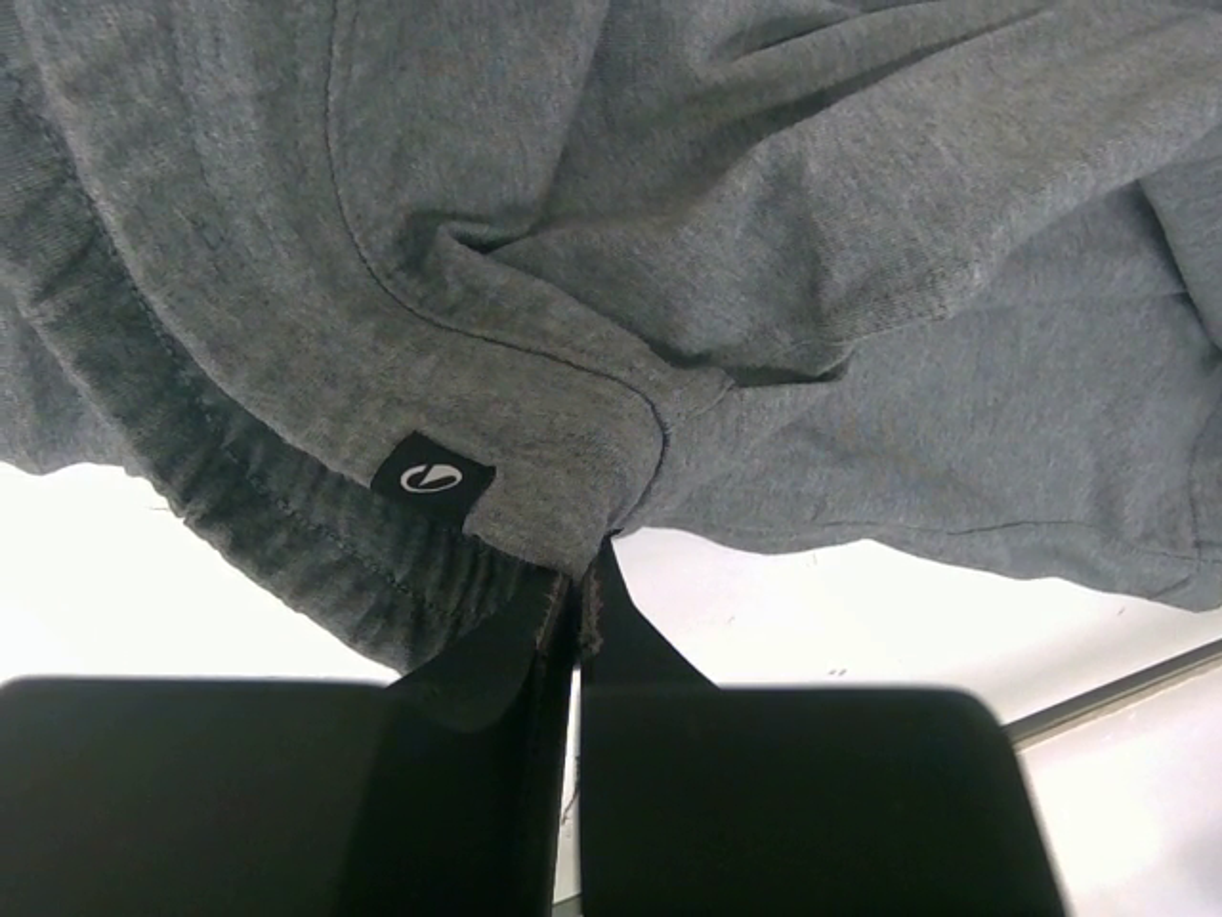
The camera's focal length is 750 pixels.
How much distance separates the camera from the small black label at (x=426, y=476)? Around 15 centimetres.
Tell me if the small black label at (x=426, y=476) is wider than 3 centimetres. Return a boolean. False
